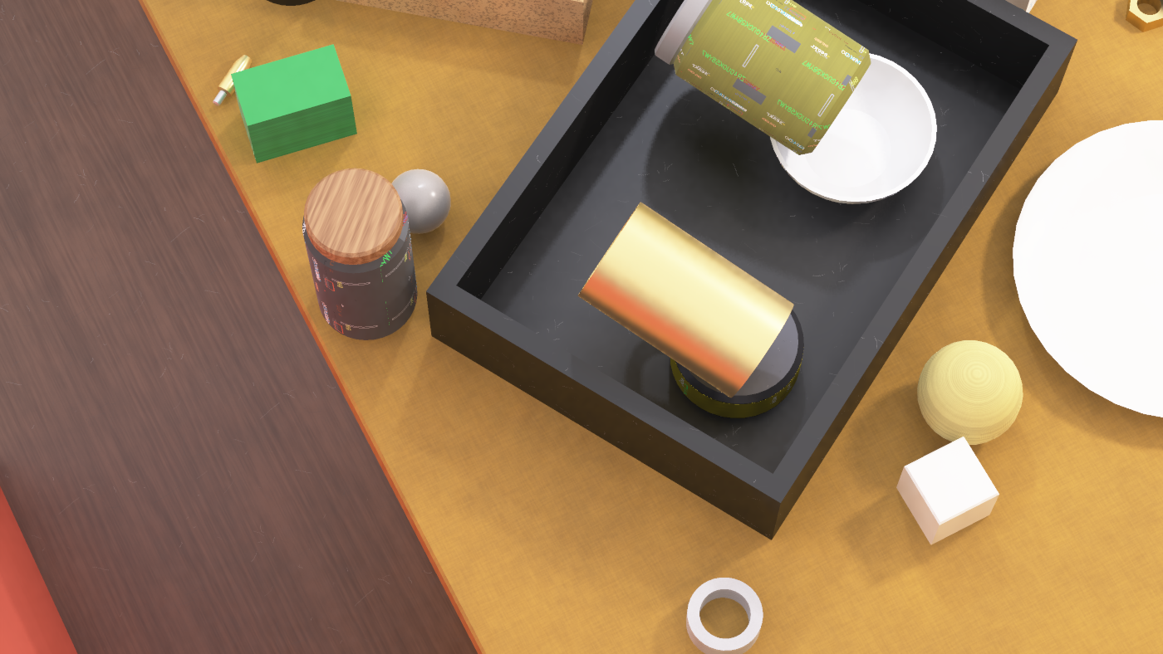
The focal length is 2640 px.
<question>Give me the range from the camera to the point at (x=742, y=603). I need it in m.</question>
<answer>1.66 meters</answer>
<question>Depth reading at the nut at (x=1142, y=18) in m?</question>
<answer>1.81 meters</answer>
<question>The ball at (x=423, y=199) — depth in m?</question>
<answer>1.72 meters</answer>
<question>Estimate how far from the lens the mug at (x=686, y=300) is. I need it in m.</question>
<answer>1.60 meters</answer>
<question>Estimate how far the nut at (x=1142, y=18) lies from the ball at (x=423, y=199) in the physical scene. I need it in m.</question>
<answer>0.51 meters</answer>
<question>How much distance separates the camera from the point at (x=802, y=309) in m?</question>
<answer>1.74 meters</answer>
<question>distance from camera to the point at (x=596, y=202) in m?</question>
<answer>1.76 meters</answer>
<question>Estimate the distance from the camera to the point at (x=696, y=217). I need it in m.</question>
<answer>1.76 meters</answer>
